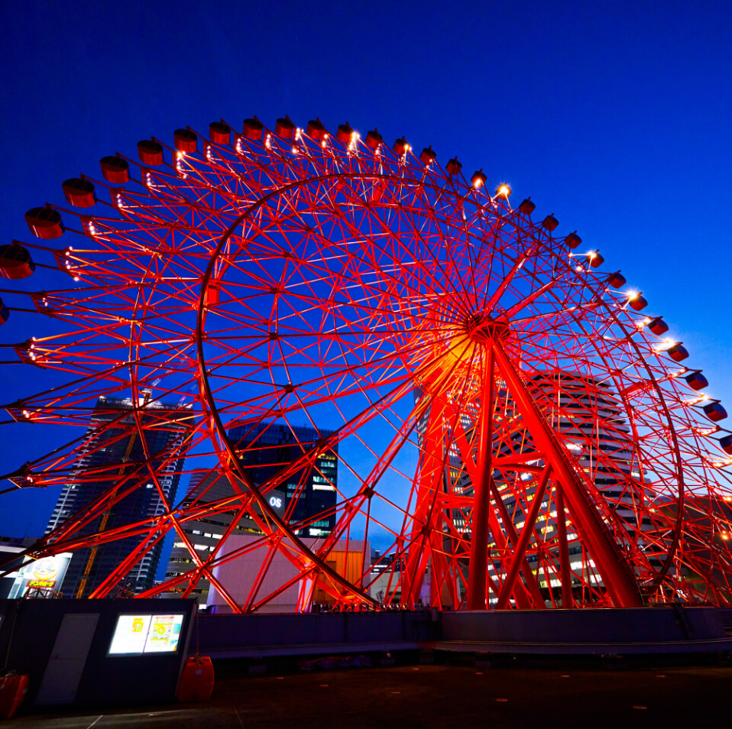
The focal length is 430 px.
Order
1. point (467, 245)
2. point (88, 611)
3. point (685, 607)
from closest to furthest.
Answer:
point (88, 611)
point (685, 607)
point (467, 245)

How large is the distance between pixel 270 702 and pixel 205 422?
8959 millimetres

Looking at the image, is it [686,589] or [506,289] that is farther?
[686,589]

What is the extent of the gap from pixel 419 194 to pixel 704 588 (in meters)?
53.9

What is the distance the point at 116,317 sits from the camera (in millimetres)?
14138

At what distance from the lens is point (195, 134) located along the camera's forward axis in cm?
1500

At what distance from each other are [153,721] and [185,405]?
11.6m

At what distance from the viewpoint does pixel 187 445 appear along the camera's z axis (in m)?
15.5

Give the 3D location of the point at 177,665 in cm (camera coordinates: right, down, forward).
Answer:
(-324, 518, 739)

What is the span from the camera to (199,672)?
735 cm

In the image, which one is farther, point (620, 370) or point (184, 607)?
point (620, 370)

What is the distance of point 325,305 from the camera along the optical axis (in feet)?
52.5

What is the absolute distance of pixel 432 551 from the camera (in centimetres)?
1859

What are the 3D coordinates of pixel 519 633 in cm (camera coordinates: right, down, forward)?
(396, 690, 1104)

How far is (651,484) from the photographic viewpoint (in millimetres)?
23407

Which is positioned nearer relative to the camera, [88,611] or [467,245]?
[88,611]

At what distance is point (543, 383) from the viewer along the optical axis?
25466mm

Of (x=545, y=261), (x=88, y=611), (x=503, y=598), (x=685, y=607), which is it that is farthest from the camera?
(x=545, y=261)

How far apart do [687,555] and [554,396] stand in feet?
52.1

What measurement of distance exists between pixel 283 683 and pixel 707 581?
28.0 m

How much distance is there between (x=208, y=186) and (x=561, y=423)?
6595 cm

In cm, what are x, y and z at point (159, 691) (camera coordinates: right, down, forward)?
(-346, 546, 720)

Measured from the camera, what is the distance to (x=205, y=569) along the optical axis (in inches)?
469
